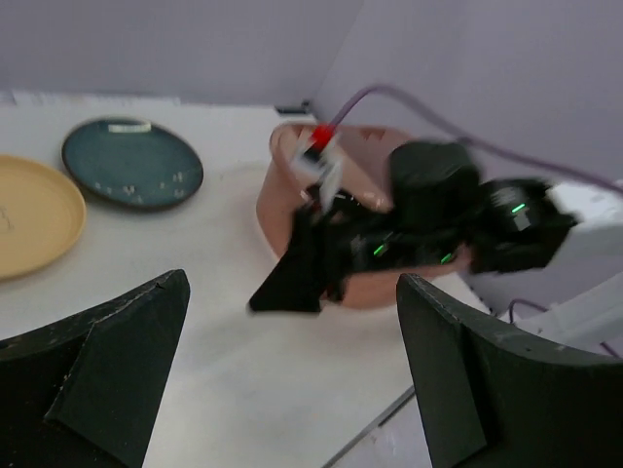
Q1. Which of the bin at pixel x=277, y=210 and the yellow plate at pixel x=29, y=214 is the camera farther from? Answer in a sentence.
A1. It would be the bin.

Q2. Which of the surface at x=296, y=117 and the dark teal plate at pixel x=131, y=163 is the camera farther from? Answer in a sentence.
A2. It would be the surface at x=296, y=117.

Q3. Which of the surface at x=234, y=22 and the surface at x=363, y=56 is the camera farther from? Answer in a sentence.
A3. It would be the surface at x=363, y=56.

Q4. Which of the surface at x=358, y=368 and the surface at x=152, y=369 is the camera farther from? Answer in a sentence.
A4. It would be the surface at x=358, y=368.

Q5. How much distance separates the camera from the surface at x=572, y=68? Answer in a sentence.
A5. It's roughly 0.667 m from the lens.

